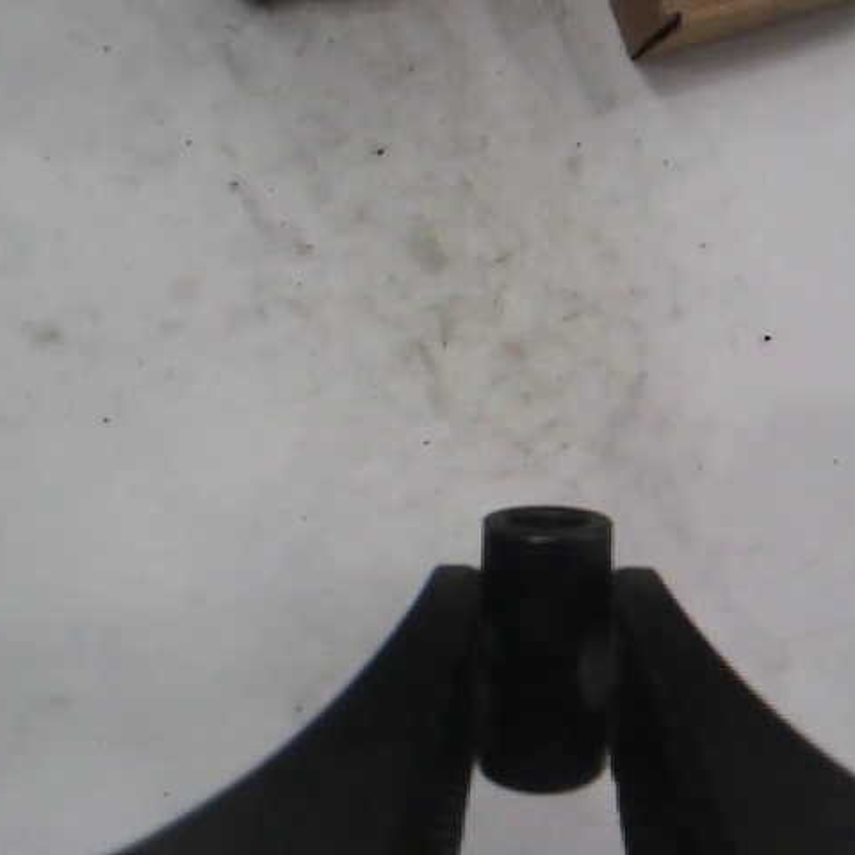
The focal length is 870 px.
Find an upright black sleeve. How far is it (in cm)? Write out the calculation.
Position in the image: (545, 651)
Endpoints: (545, 506), (545, 793)
Size in the image = 793 - 506 = 287 px
True size ≈ 3.6 cm
Depth = focal length * true size / size in the image = 870 * 3.6 / 287 = 10.9 cm
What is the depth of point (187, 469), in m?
0.304
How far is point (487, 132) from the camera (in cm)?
35.2
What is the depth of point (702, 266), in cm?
37.7
